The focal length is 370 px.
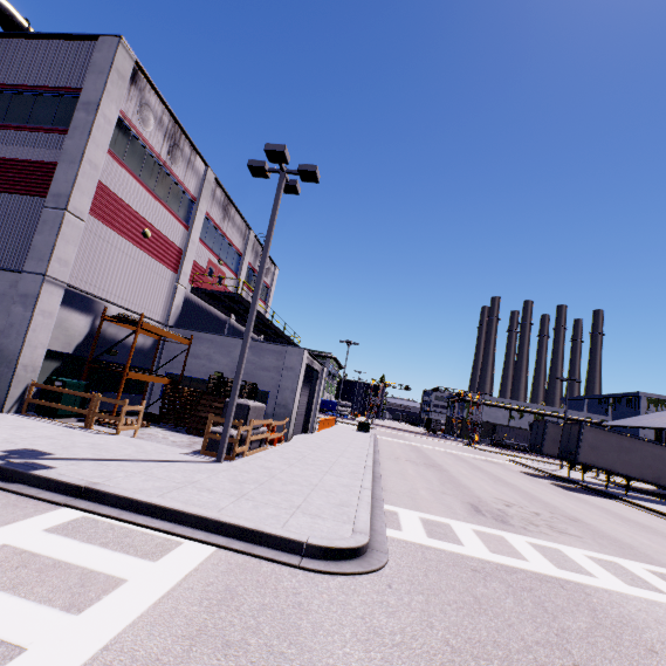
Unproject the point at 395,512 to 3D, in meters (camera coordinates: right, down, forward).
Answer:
(1.71, 5.02, 10.39)

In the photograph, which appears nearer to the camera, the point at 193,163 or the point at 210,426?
the point at 210,426

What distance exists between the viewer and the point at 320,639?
163 inches

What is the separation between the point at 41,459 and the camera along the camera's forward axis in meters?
7.94

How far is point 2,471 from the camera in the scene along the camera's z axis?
23.0 ft

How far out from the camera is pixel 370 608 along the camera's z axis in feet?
16.5

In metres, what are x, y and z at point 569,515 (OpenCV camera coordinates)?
(9.48, 7.37, 15.17)

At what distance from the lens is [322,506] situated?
8578 millimetres

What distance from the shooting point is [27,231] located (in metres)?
13.7

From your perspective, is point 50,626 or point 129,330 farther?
point 129,330

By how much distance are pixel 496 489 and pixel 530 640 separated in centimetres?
1486

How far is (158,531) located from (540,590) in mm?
6874

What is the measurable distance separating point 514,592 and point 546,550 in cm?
385

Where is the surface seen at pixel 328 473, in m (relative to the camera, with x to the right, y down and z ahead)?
(-0.18, 4.84, 12.75)

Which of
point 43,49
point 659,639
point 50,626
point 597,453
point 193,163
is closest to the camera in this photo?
point 50,626

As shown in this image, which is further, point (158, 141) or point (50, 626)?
point (158, 141)

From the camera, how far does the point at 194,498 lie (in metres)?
7.37

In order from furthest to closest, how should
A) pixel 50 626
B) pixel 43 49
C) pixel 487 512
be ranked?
pixel 43 49 → pixel 487 512 → pixel 50 626

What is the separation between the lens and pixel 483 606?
5746 mm

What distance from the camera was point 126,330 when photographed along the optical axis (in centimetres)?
1790

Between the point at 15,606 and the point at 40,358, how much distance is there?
12.2 m

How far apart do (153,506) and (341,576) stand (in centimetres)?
352

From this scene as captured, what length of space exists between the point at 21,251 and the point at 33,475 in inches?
415
